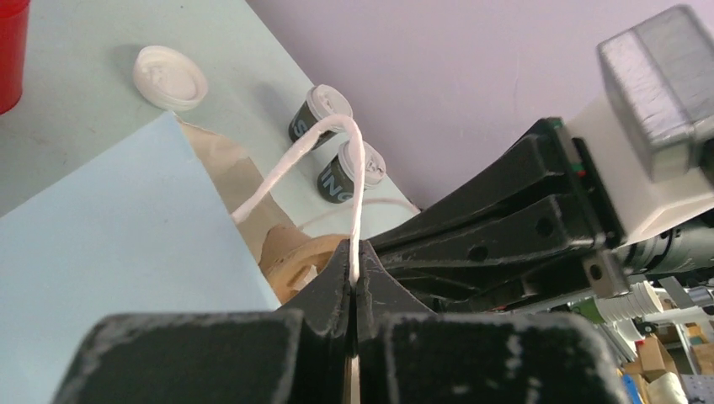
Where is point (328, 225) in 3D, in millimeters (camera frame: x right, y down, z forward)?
(-50, 36, 608)

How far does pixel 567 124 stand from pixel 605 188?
0.035 metres

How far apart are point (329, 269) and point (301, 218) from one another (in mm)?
475

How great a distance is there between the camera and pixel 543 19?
614 mm

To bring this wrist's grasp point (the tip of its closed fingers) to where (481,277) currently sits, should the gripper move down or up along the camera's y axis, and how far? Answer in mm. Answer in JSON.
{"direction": "down", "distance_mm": 20}

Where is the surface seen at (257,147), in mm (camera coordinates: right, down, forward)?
(-164, -90, 583)

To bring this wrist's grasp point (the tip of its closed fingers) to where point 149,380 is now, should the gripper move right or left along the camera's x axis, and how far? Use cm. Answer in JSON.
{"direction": "left", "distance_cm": 1.6}

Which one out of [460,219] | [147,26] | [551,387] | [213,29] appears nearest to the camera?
[551,387]

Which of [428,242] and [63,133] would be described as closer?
[428,242]

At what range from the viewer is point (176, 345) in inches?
1.25

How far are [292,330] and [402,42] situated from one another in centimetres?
77.8

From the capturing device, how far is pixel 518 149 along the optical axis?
0.511ft

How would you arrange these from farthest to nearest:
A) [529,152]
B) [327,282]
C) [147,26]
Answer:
[147,26]
[529,152]
[327,282]

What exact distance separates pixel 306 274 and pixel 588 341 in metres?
0.157

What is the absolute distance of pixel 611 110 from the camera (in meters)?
0.141

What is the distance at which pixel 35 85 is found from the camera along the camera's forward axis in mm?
404

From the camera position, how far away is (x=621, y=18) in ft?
1.869

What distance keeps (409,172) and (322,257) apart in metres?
0.707

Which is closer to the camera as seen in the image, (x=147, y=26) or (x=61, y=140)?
(x=61, y=140)

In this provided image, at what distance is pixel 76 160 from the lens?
0.394 m

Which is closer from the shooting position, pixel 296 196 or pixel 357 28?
pixel 296 196

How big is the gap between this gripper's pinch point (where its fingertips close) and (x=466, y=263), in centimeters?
5.4

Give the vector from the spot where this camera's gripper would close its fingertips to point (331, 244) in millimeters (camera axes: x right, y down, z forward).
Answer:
(-11, 2, 22)

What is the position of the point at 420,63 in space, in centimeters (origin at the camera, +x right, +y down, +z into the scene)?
(12.5, -28.4, 73.2)

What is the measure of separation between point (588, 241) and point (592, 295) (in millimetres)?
35

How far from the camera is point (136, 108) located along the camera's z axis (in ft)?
1.548

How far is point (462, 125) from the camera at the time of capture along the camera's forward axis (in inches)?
29.75
